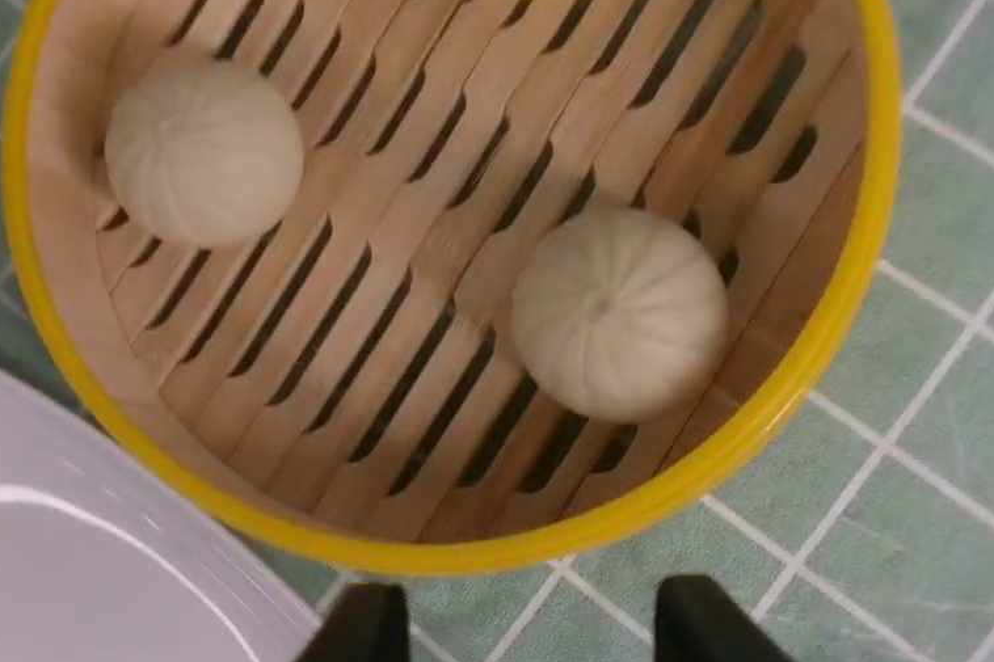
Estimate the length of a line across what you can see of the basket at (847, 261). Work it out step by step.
Actual size: about 21.9 cm
Opposite edges: (5, 222), (888, 222)
Apparent size = 888 - 5 = 883 px
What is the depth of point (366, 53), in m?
0.34
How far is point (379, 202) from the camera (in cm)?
33.0
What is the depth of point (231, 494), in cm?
28.9
